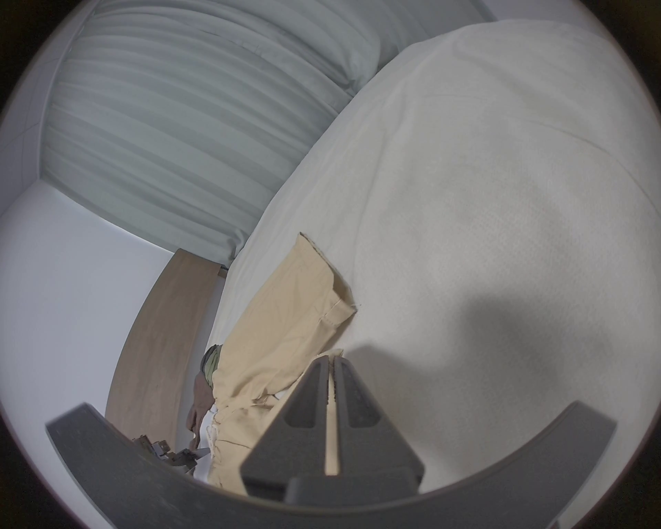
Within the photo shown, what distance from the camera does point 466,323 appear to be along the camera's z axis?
7.7 centimetres

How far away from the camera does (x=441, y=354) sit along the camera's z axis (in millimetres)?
81

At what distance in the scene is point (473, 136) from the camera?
4.34 inches

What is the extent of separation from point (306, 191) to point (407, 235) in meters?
0.399

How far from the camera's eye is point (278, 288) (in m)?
0.265

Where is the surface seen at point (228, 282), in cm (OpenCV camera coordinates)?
(-63.6, 10.3, 104.1)

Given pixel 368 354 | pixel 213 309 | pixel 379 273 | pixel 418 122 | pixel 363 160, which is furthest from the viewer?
pixel 213 309

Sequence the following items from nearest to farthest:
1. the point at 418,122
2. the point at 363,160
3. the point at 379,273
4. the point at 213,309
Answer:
the point at 379,273
the point at 418,122
the point at 363,160
the point at 213,309

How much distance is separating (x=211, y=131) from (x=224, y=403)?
119.9cm

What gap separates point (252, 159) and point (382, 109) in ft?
2.803

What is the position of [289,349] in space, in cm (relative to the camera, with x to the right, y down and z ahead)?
(-3.8, 7.9, 16.0)

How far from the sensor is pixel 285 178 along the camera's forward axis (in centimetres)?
100.8

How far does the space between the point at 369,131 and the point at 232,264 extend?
1258mm

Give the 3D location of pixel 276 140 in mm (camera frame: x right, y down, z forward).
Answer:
(-295, -700, 849)

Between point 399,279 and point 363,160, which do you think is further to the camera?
point 363,160

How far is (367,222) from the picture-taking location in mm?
183

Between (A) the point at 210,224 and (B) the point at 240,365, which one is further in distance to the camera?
(A) the point at 210,224

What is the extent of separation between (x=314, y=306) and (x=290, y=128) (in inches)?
41.82

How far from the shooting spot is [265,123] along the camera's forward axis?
77.6cm

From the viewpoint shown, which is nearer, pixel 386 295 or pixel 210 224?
pixel 386 295

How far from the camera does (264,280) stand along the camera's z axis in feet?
1.386

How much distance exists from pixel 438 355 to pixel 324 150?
2.171 feet

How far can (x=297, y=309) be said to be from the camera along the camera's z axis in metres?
0.205
